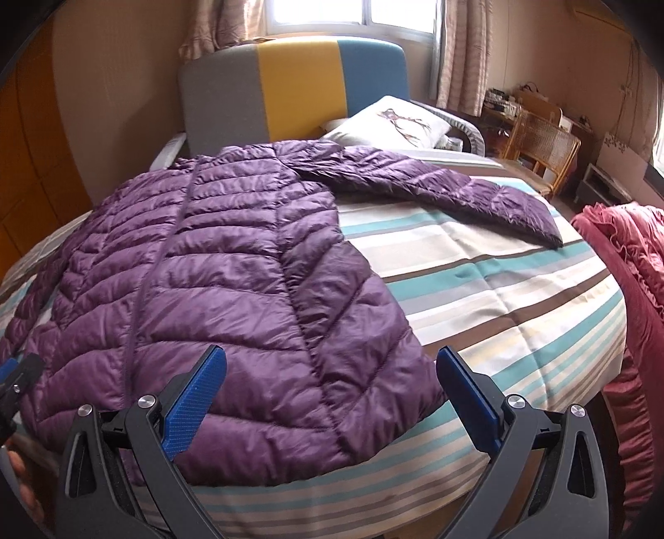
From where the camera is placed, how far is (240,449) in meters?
0.114

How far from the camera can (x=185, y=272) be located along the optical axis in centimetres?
21.7

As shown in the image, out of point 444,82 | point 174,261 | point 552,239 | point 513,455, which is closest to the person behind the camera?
point 513,455

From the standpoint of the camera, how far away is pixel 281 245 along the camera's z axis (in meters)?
0.253

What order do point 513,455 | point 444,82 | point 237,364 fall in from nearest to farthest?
point 513,455 → point 237,364 → point 444,82

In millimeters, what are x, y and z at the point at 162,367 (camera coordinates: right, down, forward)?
(-120, 64, 142)

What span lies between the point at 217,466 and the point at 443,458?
14.6 centimetres

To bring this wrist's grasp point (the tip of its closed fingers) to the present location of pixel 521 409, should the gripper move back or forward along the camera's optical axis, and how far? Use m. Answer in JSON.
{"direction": "back", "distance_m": 0.072}

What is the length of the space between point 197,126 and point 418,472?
1.257m

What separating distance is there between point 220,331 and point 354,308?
0.329 feet

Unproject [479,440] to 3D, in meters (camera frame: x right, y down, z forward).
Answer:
(0.050, 0.056, 0.064)

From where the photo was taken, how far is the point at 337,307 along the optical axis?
0.622 feet

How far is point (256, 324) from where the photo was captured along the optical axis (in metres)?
0.182

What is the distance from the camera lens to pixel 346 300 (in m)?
0.193

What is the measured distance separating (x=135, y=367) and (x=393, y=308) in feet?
0.668

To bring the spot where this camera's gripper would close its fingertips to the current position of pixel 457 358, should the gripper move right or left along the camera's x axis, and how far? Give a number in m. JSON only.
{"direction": "right", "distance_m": 0.050}

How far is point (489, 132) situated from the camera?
1316 millimetres

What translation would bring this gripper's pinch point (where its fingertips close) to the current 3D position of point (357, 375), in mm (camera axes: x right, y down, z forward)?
(14, 24, 18)

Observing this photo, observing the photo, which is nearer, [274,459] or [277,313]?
[274,459]

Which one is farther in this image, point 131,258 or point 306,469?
point 131,258

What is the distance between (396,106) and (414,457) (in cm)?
106.7

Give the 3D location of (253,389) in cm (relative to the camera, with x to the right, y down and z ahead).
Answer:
(-4.9, 6.9, 14.1)

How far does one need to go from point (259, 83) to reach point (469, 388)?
3.987 feet

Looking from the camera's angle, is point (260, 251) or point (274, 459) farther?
point (260, 251)

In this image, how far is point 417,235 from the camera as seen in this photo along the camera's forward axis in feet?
0.962

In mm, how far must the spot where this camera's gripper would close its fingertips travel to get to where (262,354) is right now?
62

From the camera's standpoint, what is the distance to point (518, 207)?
0.317 meters
